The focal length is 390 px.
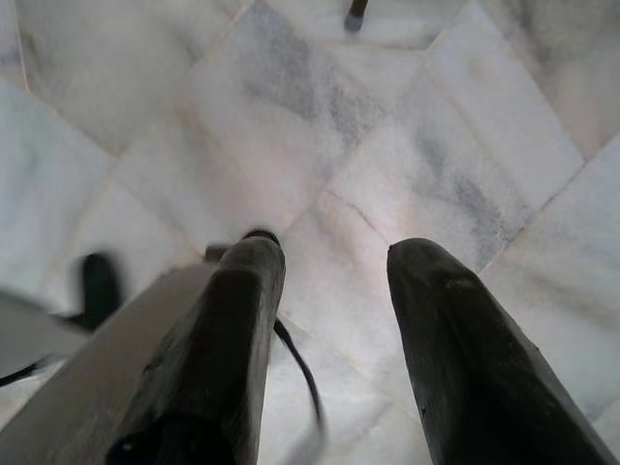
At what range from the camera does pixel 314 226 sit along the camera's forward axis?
2.055 feet

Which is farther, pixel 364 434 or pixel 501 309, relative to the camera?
pixel 364 434

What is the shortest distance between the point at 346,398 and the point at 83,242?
1.631ft

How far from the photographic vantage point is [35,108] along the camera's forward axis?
60.3cm

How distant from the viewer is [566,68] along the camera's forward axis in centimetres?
61.2

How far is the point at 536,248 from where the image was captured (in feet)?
2.09

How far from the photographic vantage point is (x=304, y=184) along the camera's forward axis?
621mm

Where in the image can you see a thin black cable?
(306, 372)

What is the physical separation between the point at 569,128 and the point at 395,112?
11.10 inches

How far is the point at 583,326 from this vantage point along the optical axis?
0.65m

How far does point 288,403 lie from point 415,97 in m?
0.54

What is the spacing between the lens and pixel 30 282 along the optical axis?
628 mm

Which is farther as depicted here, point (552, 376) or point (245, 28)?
point (245, 28)

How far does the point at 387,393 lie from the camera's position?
649mm

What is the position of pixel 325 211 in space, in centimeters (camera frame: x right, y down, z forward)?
(2.6, -2.7, 62.5)

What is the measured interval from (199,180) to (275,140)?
0.14 m

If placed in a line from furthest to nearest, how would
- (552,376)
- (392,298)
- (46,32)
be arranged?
1. (46,32)
2. (392,298)
3. (552,376)

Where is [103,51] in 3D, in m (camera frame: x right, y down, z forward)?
(-0.317, -0.273, 0.598)
